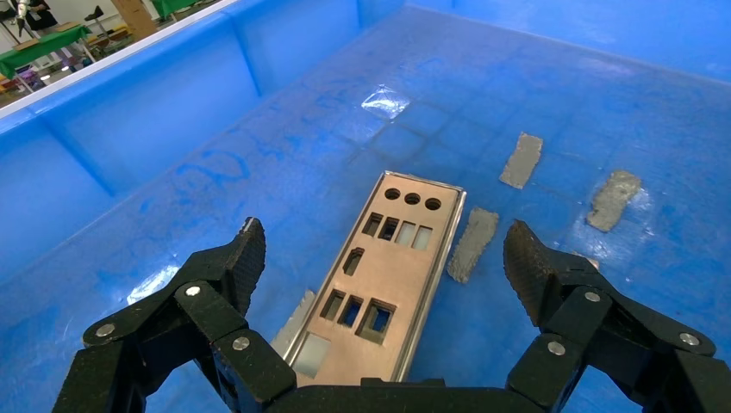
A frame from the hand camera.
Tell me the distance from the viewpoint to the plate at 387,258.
In camera coordinates, the plate at 387,258 has a depth of 7.5 in.
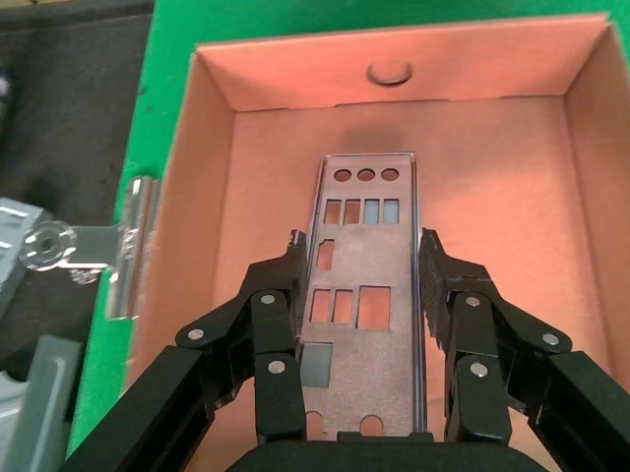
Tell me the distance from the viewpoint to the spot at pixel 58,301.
In camera coordinates, the spot at pixel 58,301 has a depth of 12.4 in.
